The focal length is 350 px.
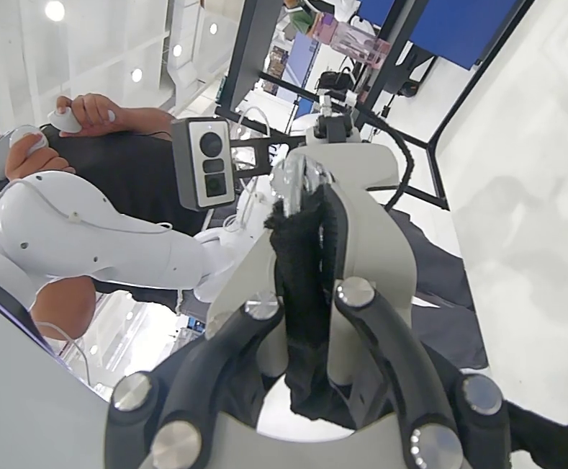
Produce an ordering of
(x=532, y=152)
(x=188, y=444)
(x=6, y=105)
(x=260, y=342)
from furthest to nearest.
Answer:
(x=6, y=105) → (x=532, y=152) → (x=260, y=342) → (x=188, y=444)

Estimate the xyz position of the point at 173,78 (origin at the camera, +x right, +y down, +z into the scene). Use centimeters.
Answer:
(-192.6, -260.6, 589.8)

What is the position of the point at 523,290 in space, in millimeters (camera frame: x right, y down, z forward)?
(249, 62, 341)

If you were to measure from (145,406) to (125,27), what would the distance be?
6041 mm

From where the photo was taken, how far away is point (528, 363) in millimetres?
308

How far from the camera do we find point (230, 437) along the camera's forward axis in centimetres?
6.3

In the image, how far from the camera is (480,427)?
0.061m

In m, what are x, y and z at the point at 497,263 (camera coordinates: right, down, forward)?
(0.254, 0.038, 0.395)

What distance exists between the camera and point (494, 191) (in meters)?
0.444

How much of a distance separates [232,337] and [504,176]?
472 millimetres

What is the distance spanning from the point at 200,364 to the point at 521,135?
1.644 feet

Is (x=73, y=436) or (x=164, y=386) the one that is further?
(x=73, y=436)

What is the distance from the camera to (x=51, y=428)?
0.258m

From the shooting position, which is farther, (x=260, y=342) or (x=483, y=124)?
(x=483, y=124)

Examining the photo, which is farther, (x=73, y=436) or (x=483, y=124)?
(x=483, y=124)

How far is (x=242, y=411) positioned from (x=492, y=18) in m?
2.185

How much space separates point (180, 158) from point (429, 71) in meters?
3.447

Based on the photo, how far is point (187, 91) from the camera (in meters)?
6.076

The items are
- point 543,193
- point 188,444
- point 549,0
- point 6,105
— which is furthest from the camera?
point 6,105

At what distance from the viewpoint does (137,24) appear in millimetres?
5029

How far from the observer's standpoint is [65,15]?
3.919 m

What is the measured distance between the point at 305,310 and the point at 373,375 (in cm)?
3.4

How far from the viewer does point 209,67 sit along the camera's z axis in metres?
6.148
